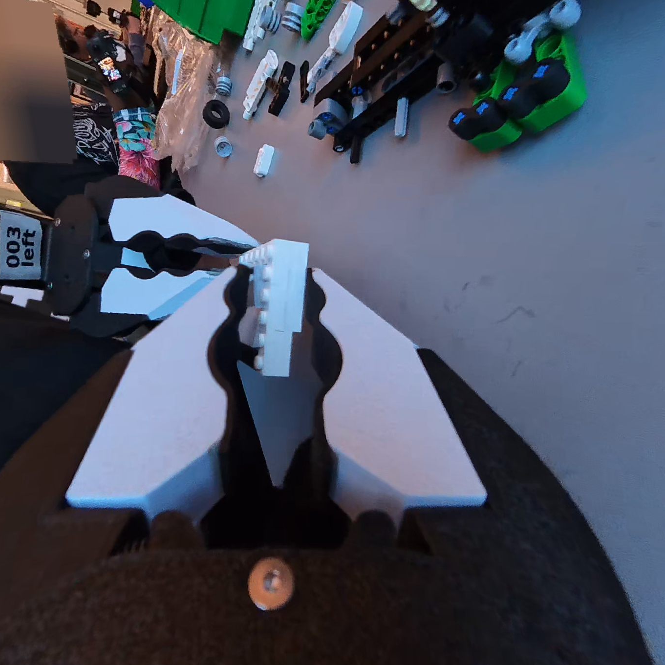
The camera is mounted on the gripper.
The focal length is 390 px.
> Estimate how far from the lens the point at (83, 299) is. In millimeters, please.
206 mm
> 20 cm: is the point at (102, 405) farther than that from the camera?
No
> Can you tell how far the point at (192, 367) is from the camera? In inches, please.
3.4 in
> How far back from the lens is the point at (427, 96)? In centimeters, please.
17.2 cm
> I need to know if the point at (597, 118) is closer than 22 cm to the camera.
Yes
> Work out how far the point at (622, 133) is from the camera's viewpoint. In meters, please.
0.112 m
